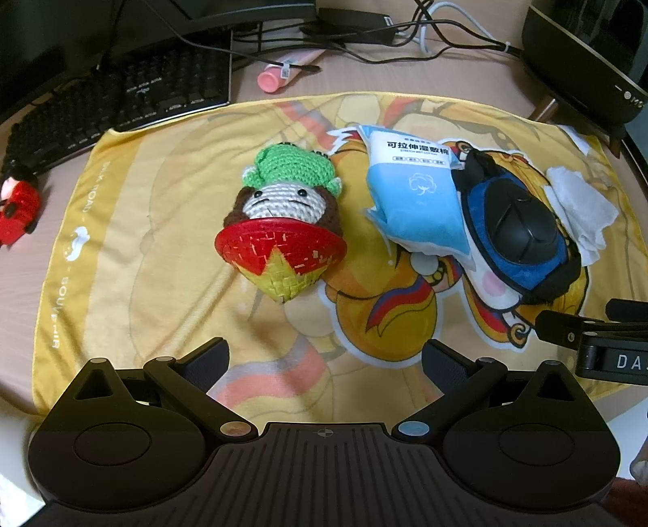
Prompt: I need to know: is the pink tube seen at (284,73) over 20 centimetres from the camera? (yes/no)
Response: Yes.

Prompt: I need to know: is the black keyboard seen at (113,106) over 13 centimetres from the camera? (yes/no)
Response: Yes.

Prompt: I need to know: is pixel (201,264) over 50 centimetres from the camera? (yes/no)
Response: No.

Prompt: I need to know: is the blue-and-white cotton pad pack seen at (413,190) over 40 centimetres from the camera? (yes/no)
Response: No.

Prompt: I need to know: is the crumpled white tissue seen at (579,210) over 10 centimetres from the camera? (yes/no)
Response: Yes.

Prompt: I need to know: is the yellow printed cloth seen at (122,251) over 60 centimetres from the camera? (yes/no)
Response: No.

